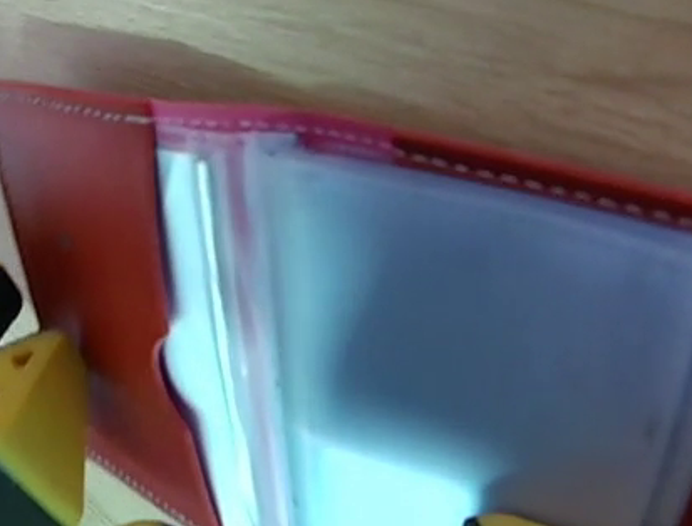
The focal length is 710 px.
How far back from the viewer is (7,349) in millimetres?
137

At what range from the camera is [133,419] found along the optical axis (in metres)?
0.151

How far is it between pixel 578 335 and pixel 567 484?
0.022 m

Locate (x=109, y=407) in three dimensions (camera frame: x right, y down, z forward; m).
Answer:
(-0.054, 0.034, 0.155)

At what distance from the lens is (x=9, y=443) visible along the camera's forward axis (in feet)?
0.381

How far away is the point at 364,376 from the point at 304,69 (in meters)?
0.043

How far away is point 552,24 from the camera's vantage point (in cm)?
7.0

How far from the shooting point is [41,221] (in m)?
0.142

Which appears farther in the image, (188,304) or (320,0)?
(188,304)

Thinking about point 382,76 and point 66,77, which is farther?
point 66,77

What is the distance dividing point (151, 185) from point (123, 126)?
0.011m

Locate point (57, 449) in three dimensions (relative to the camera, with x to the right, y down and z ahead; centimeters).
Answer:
(-5.8, 3.9, 13.3)

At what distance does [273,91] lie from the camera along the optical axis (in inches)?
3.95

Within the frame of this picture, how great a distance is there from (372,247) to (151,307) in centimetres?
5.5

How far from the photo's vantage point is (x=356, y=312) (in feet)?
0.307

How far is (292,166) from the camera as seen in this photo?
0.299 ft

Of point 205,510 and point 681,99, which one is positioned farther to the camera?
point 205,510
